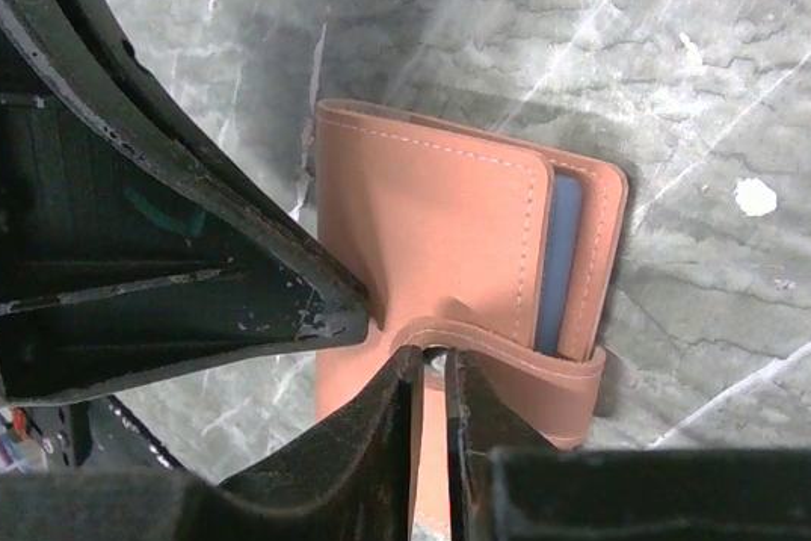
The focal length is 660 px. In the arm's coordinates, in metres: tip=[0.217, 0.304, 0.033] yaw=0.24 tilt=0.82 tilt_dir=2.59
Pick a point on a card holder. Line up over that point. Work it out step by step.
Card holder: pixel (432, 189)
Spot straight below the gripper: (497, 328)
Offset right in the image ≈ -0.005 m
Offset up in the image ≈ 0.038 m
Image right, in the arm's axes = (cos(yaw), sin(yaw)) = (cos(0.24), sin(0.24)) = (0.971, 0.238)
Image up, in the arm's axes = (-sin(yaw), cos(yaw)) = (-0.238, 0.971)
Move = offset right * image right + offset up * image up = -0.005 * (0.971, 0.238) + 0.038 * (-0.238, 0.971) = (-0.014, 0.036) m
New position = tip + move = (0.217, 0.304) + (-0.014, 0.036) = (0.203, 0.340) m
Distance to move = sqrt((-0.014)^2 + 0.036^2) = 0.039 m
Lined up before the move (within 0.02 m)? 0.039 >= 0.02, so no
